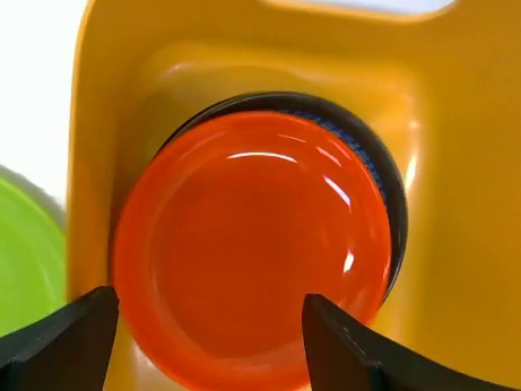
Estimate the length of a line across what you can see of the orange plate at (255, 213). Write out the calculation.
True size ~ 14.0 cm
Opposite edges: (145, 353), (352, 150)
Apparent size = sqrt((352 - 145)**2 + (353 - 150)**2) = 290 px
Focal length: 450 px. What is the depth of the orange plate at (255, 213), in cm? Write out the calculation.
Distance = focal length * true size / apparent size = 450 * 14.0 / 290 = 21.7 cm
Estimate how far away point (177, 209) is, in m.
0.214
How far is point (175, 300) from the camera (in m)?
0.222
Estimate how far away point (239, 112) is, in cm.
20.4
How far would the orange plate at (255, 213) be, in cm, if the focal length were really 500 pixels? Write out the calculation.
Distance = focal length * true size / apparent size = 500 * 14.0 / 290 = 24.1 cm
